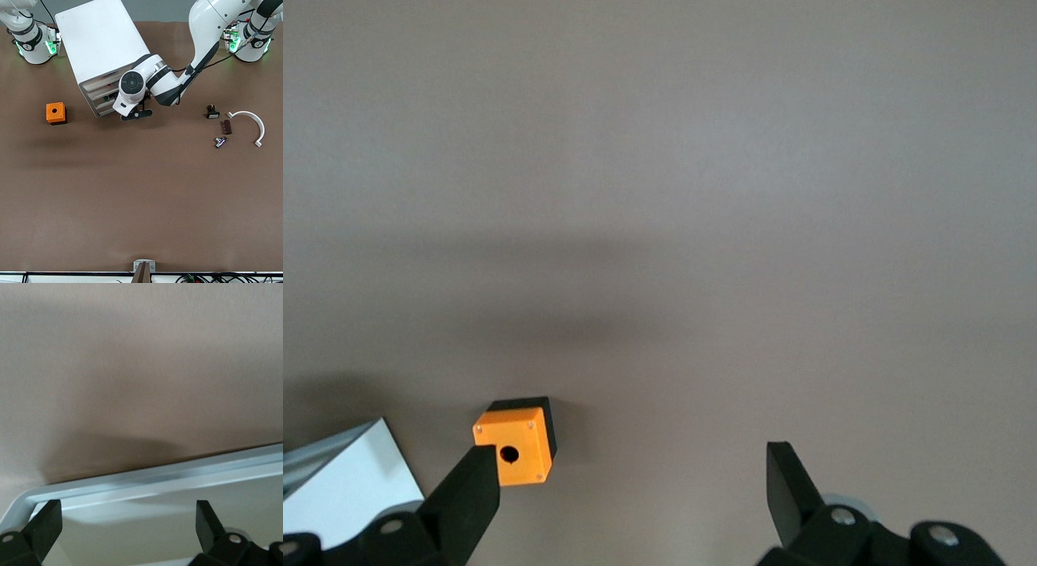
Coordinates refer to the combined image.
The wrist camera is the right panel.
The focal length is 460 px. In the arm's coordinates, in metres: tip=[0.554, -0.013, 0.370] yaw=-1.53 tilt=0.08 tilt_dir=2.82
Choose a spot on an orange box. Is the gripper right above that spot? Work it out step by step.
Orange box: pixel (519, 440)
Going straight down, the gripper lands at: (658, 275)
Error right in the image ≈ -0.158 m
Error up in the image ≈ -0.175 m
Image right, in the arm's axes = (cos(yaw), sin(yaw)) = (cos(-1.53), sin(-1.53)) = (0.041, -0.999)
Image up, in the arm's axes = (-sin(yaw), cos(yaw)) = (0.999, 0.041)
Move = error right × image right + error up × image up = -0.158 × (0.041, -0.999) + (-0.175) × (0.999, 0.041) = (-0.181, 0.151) m
Goal = tip + move = (0.554, -0.013) + (-0.181, 0.151) = (0.373, 0.138) m
Distance to move = √((-0.181)² + 0.151²) = 0.236 m
Lined up (within 0.02 m)? 0.236 ≥ 0.02, so no
